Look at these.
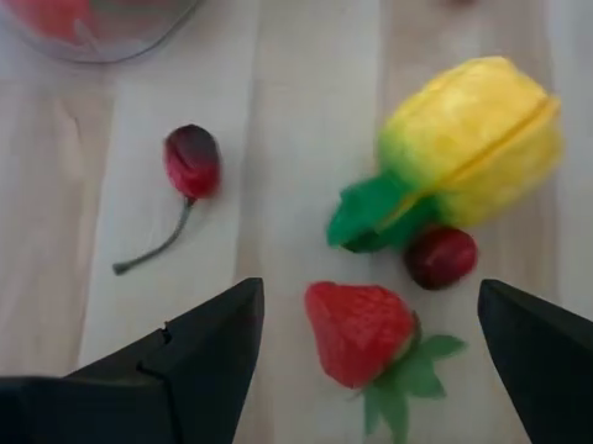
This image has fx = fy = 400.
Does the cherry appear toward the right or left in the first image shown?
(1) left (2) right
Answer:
2
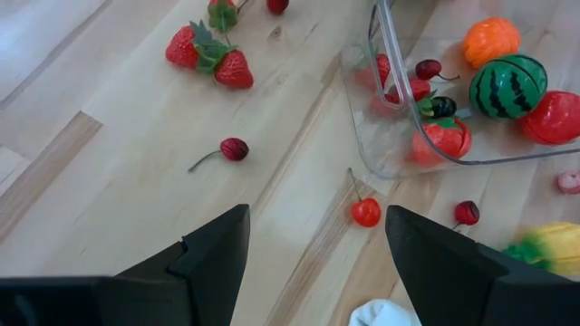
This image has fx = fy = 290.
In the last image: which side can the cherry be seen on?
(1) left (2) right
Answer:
2
